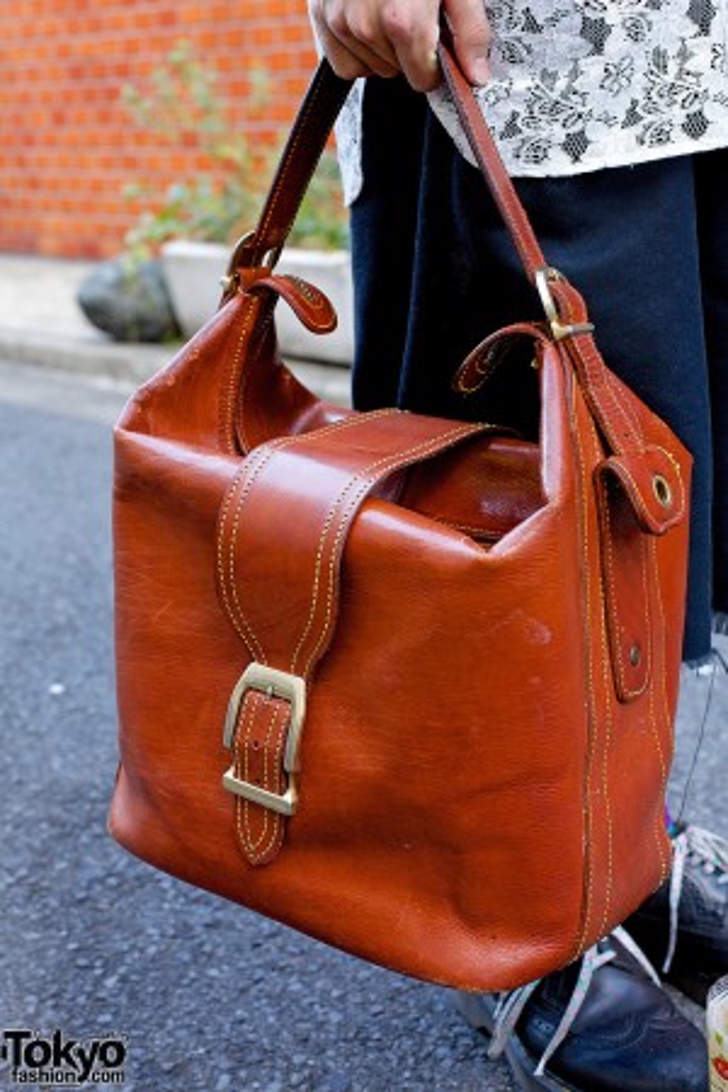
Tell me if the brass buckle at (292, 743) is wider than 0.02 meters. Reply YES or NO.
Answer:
YES
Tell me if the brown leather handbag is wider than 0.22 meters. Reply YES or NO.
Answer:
YES
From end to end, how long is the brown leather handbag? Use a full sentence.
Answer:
At its longest, the brown leather handbag measures roughly 0.456 meters.
